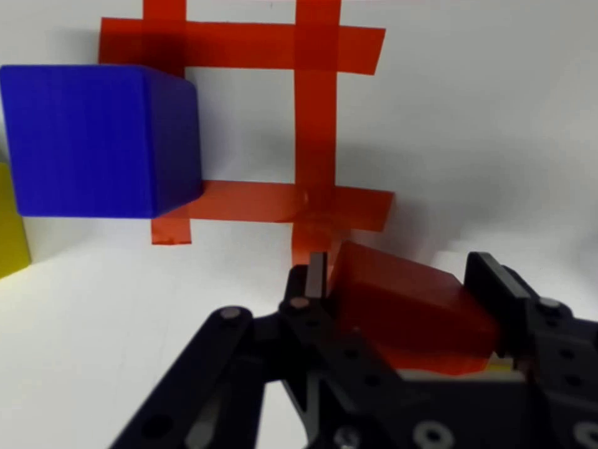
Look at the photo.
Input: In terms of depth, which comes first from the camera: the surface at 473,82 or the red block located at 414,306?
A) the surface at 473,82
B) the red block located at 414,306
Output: B
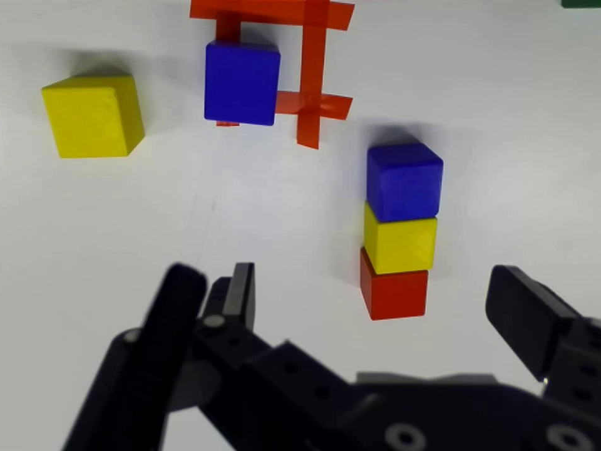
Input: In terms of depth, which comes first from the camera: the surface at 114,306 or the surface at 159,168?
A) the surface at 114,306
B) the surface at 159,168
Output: B
